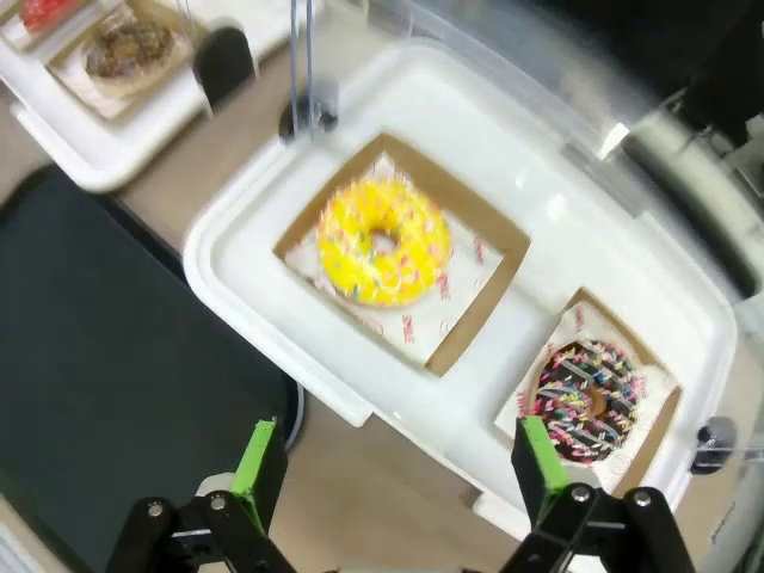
### Let's figure out how wide the yellow donut near (375, 279) is. (in mm) Digits only.
90

### What's the distance from my viewpoint to the yellow donut near (375, 279), in mm? Digits only.
284

